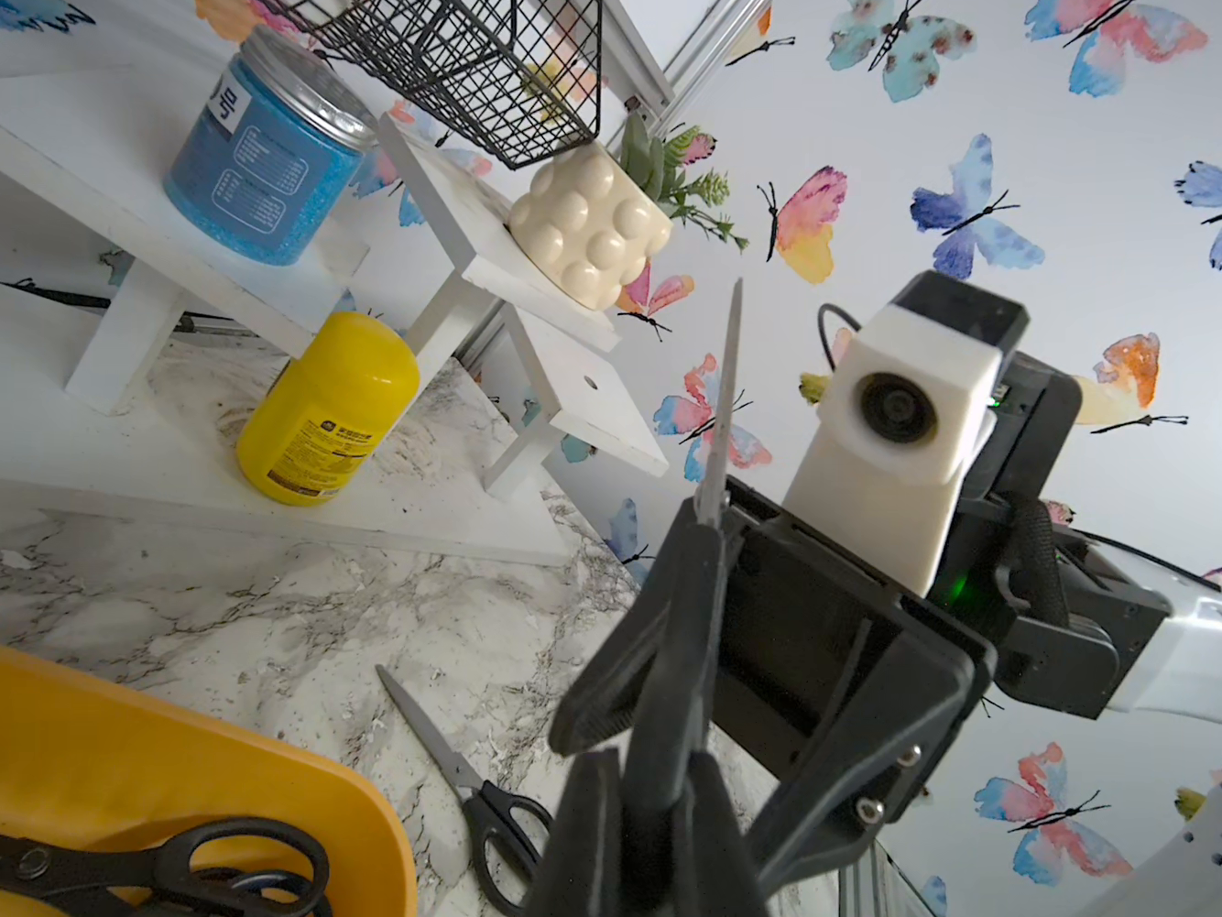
If the image were cropped to keep only x >= width / 2, would the blue jar be cut out?
Answer:
yes
Suppose this picture is shown in a mirrored, selfie-style preview. Does the scissors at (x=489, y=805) appear on the left or right side of the blue jar?
Answer:
left
If detections are sorted by top-left-origin y in descending order, which comes first, the blue jar or the scissors?
Answer:
the scissors
Viewed upside down, would the blue jar look lower in the photo than the scissors?
Answer:
yes
